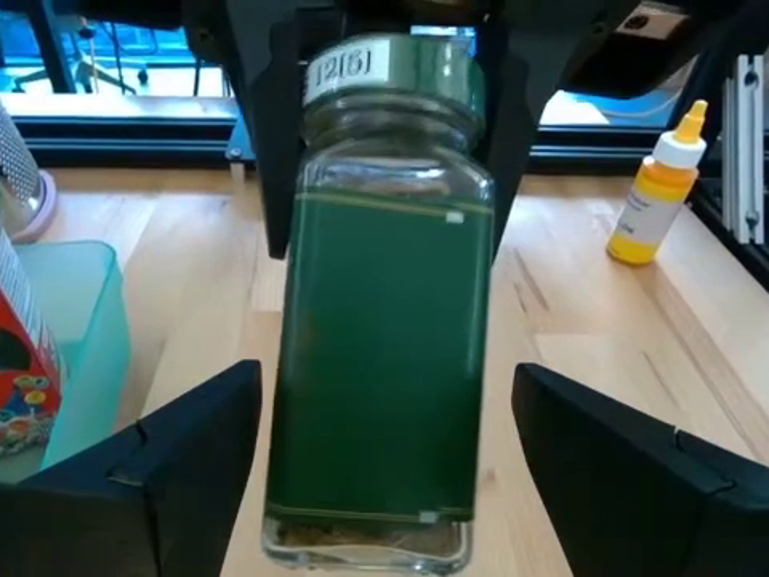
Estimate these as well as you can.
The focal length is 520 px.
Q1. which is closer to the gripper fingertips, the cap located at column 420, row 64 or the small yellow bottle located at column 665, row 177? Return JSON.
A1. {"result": "cap"}

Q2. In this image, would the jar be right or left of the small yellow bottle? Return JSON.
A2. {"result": "left"}

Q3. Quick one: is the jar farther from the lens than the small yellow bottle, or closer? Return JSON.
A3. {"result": "closer"}

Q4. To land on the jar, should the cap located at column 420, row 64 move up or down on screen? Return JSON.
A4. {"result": "down"}

